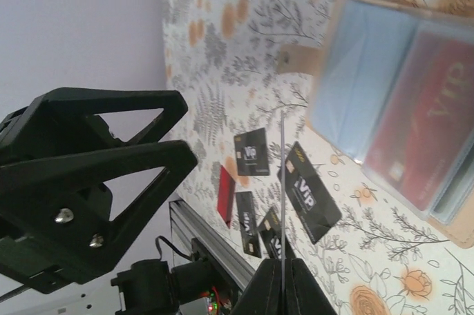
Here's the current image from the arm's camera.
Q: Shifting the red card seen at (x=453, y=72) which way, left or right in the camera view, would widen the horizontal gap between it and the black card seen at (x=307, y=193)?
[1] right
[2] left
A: 1
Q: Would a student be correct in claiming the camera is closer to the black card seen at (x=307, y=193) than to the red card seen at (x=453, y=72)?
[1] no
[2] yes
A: 1
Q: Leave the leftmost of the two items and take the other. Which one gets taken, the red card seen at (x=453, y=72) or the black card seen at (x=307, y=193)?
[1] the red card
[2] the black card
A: 1
